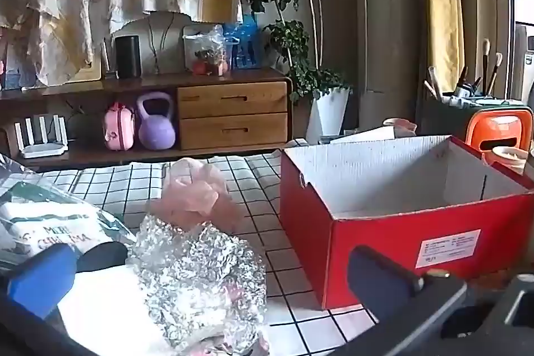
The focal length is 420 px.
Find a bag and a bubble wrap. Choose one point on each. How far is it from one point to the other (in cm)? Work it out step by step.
Bag: at (118, 118), depth: about 182.0 cm
Bubble wrap: at (202, 277), depth: about 34.5 cm
Difference across the image: about 48.4 cm
Depth difference = 182.0 - 34.5 = 147.5 cm
Distance = sqrt(difference across the image^2 + depth difference^2) = sqrt(48.4^2 + 147.5^2) = 155.2 cm
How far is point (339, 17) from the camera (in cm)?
189.7
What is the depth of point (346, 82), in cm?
193.0
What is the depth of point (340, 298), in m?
0.378
